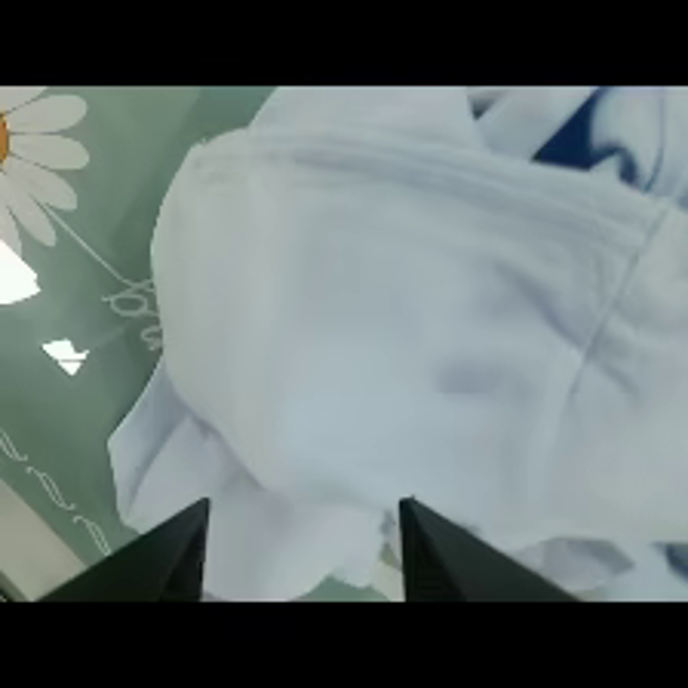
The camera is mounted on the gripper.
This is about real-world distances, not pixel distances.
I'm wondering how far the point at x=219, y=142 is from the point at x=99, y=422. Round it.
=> ~16 cm
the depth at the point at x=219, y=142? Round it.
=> ~29 cm
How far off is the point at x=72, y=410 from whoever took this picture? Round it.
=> ~37 cm
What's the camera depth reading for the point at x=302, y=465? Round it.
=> ~31 cm
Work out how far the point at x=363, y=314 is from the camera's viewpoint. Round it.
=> ~28 cm
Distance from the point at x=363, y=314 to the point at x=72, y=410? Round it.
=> ~17 cm
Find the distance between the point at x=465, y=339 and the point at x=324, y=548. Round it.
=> ~12 cm
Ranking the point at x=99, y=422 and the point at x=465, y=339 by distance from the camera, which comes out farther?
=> the point at x=99, y=422
